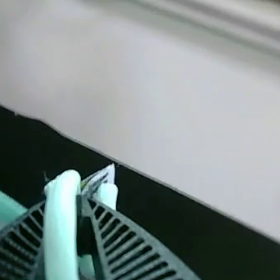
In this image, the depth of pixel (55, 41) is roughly four hundred seventy-four millimetres.
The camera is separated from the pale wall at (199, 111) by four hundred fifty-three millimetres.
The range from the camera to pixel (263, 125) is four hundred thirty-two millimetres.
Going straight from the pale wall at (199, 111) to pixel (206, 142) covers forty-five millimetres.
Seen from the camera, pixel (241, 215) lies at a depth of five hundred nineteen millimetres.
